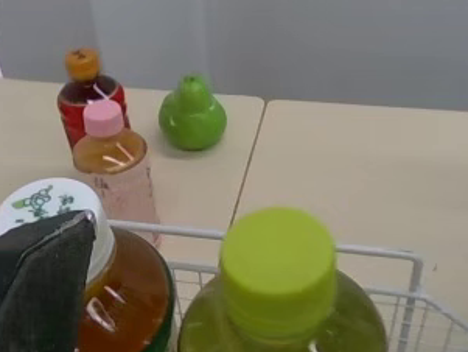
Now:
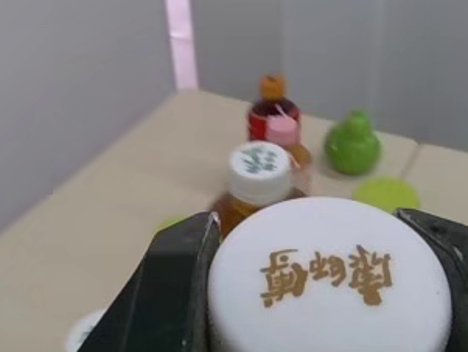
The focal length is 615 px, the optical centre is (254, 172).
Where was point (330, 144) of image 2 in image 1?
[167, 119]
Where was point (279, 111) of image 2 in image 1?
[98, 93]
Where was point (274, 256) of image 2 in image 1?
moved
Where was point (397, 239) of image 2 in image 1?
moved
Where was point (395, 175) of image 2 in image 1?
[246, 141]
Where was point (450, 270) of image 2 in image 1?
on the gripper
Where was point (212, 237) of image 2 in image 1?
on the gripper
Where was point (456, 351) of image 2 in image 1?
on the gripper
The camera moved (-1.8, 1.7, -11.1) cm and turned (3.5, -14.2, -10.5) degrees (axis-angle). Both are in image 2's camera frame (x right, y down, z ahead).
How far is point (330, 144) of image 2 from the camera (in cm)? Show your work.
Same point in image 1: (167, 119)
Lens distortion: small
Without the rotation = (167, 119) rotated by (-3.5, 14.2, 10.5) degrees = (327, 156)
Disparity in y = 156 - 144 = 12 px
Pixels from centre = 156 - 172 = -16 px
Depth = (focal length * move down - pixels from centre * move ahead) / disparity = (615 * 1.7 - (-16) * (-11.1)) / 12 = (1045.5 - 177.6) / 12 = 867.9 / 12 = 72.3 cm
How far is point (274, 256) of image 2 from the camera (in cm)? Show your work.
Same point in image 1: it moved, so can't triangulate
Estimated depth ~ 8.0 cm
